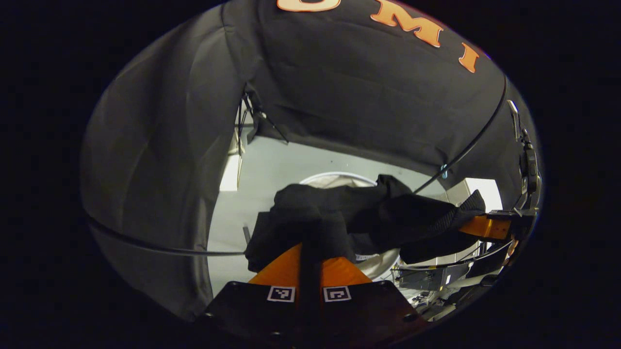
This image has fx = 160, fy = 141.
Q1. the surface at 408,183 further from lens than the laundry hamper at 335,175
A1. yes

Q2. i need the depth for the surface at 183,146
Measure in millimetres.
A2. 523 millimetres

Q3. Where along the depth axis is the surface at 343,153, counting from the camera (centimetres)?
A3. 115.1 centimetres

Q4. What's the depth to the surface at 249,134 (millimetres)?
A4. 1062 millimetres

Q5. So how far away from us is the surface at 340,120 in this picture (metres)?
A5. 0.931 metres

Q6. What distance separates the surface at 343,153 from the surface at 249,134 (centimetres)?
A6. 72.9 centimetres

